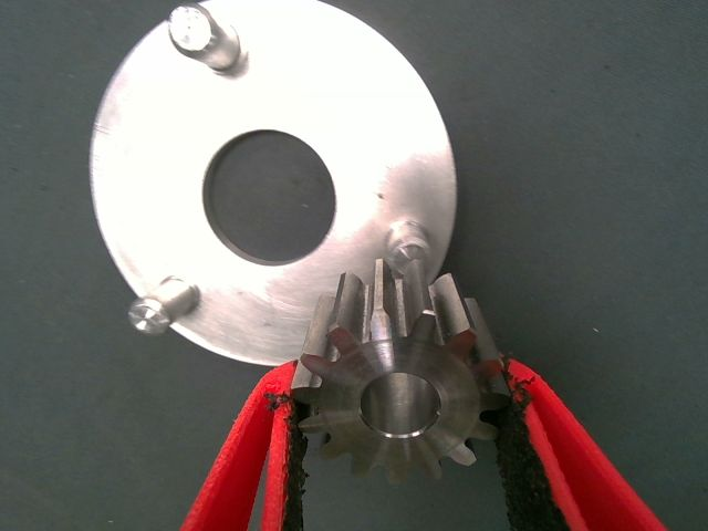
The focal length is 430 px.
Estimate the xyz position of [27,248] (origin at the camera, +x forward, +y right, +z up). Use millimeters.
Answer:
(176, -138, 10)

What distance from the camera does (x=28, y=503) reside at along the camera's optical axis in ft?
0.71

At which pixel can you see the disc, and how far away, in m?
(366, 133), 0.150 m

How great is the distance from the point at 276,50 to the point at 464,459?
0.14 metres

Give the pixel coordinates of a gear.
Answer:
(395, 382)

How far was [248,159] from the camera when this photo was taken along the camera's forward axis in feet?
0.52

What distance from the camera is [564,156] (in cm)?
15.4

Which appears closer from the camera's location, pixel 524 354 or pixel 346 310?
pixel 346 310

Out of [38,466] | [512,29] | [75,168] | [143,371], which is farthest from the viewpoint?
[38,466]

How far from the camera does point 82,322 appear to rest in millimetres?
185

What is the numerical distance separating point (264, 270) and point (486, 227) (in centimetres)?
8.6

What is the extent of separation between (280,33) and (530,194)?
0.10 meters

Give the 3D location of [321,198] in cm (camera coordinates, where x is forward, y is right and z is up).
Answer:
(16.2, -1.4, 2.8)

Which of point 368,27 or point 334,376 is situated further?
point 368,27

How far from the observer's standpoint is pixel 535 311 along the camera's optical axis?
170 millimetres

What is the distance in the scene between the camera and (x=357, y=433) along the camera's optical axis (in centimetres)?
8.2

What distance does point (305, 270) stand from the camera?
0.540ft

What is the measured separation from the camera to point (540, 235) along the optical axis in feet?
0.53

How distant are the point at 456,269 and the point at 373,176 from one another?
4.8 centimetres
